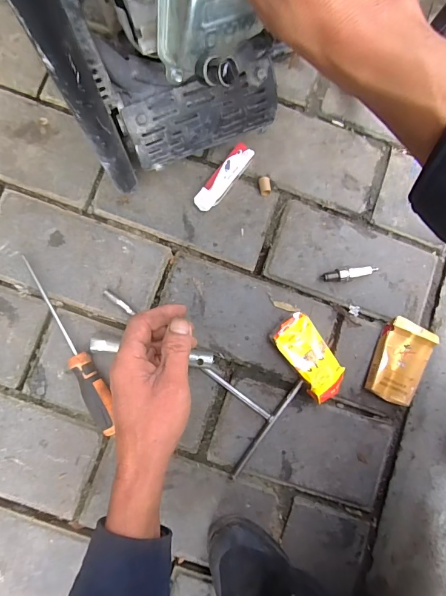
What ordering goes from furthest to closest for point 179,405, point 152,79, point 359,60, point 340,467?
point 340,467, point 152,79, point 179,405, point 359,60

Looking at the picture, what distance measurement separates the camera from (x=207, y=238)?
19.28 inches

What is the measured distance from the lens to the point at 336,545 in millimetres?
470

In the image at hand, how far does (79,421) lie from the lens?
46.0 centimetres

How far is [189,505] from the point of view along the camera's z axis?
457mm

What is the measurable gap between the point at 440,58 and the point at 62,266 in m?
0.44

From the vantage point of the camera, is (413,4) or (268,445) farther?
(268,445)

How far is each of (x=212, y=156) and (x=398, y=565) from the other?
0.62 metres

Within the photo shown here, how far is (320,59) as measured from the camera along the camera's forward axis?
220 mm

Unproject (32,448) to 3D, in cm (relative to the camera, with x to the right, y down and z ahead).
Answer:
(-24.4, 19.2, 45.5)

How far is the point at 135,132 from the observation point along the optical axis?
366 mm

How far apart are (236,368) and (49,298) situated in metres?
0.27

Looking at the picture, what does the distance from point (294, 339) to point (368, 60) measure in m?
0.32

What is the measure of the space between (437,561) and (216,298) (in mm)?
471

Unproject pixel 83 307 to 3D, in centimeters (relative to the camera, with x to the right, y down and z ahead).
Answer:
(-18.4, 1.2, 47.2)

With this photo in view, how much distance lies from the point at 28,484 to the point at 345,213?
0.56 m

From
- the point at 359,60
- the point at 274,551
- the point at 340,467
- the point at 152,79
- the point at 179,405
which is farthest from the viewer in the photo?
the point at 340,467

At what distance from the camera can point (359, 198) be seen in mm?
510

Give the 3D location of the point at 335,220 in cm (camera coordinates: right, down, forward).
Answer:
(16.1, -11.1, 51.0)

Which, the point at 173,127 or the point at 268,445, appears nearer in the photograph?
the point at 173,127

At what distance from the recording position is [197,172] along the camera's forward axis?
0.50 metres

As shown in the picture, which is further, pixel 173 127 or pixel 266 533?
pixel 266 533

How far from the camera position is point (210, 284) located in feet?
1.58
